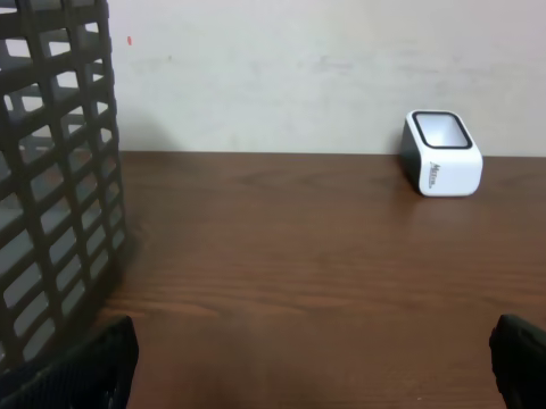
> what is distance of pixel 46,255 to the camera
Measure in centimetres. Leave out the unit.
23.4
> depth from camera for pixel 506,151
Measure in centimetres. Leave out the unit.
61.7
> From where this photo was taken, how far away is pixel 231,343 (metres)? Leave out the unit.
0.297
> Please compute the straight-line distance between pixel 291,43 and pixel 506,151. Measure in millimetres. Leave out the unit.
420
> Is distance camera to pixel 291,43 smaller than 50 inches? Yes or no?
yes
